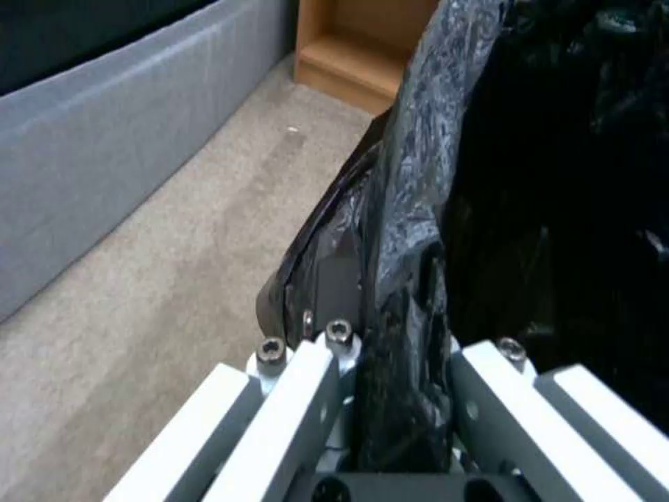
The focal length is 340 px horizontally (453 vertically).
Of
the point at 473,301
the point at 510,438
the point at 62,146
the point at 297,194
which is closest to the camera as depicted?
the point at 510,438

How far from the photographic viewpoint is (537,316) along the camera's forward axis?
219 mm

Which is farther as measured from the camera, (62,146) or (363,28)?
(363,28)

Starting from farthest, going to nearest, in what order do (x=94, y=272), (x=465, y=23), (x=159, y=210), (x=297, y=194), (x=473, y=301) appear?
1. (x=297, y=194)
2. (x=159, y=210)
3. (x=94, y=272)
4. (x=473, y=301)
5. (x=465, y=23)

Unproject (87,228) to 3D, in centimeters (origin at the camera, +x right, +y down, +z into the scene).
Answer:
(-35.5, -2.6, 49.1)

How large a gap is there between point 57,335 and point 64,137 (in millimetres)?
188

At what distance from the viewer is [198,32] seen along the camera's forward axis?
23.24 inches

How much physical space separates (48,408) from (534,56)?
0.516 m

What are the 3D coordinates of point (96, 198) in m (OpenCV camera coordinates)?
(-0.342, -0.058, 0.491)

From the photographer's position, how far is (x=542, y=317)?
0.218 metres

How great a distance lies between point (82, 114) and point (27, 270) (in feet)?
0.535

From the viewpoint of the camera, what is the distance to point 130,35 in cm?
48.3

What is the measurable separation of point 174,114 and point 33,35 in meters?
0.224

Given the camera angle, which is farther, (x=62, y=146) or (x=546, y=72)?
(x=62, y=146)

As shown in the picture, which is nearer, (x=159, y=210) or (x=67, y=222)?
(x=67, y=222)

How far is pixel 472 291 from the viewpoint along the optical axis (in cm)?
22.4

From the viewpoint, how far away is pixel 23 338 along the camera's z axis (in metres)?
0.420

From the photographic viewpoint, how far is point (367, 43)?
103.8cm

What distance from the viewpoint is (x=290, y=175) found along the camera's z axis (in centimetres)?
71.3

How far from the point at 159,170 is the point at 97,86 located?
0.162 metres

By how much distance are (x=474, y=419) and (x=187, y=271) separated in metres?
0.513

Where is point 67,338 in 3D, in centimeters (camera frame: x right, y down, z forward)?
(-33.8, 8.3, 43.2)

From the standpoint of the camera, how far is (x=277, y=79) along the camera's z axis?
935 millimetres
